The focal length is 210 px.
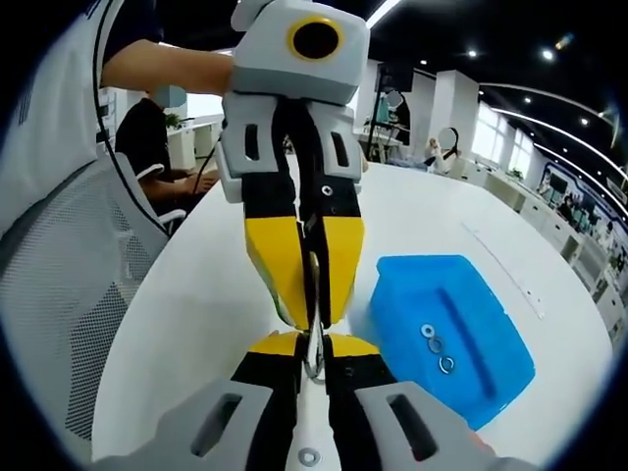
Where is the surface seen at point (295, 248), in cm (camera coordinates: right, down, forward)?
(-0.8, 0.3, 8.4)

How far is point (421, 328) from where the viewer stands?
0.175 m

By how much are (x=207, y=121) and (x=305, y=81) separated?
4825mm

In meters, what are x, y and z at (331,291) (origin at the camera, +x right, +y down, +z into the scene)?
(0.006, 0.022, 0.085)

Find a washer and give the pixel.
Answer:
(309, 456)

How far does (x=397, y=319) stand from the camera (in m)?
0.146

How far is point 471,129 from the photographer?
9.479ft

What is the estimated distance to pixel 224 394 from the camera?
4.6cm

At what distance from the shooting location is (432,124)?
10.946 feet

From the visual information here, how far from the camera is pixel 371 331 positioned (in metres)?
0.178

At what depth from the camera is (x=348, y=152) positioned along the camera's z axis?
0.107 m

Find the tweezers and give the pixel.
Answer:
(314, 339)

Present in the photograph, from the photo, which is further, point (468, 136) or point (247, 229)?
point (468, 136)

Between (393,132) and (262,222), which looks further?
(393,132)

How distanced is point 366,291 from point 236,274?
5.77 inches

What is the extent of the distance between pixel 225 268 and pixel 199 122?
15.869 ft

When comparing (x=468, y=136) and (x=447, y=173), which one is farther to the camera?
(x=468, y=136)

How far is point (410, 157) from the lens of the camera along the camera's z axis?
2223 mm

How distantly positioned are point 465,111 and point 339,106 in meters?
4.601
